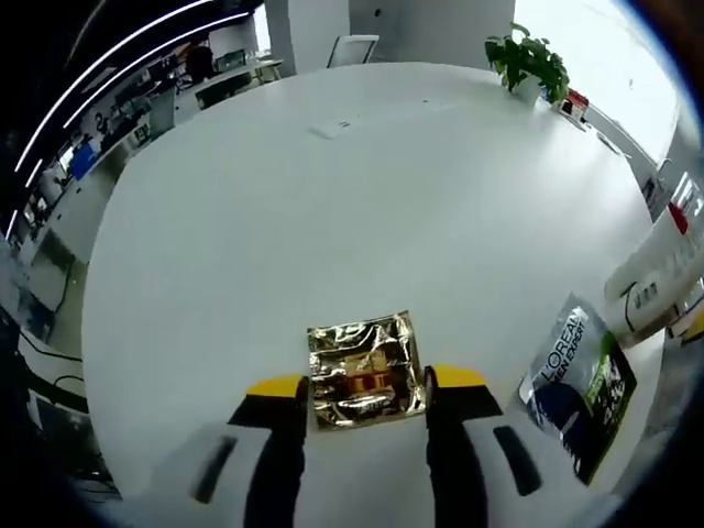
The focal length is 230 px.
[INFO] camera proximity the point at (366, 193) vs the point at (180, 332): the point at (180, 332)
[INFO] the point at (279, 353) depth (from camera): 13 cm
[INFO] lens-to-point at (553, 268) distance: 15 cm
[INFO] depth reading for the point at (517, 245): 16 cm
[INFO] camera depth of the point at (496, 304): 14 cm
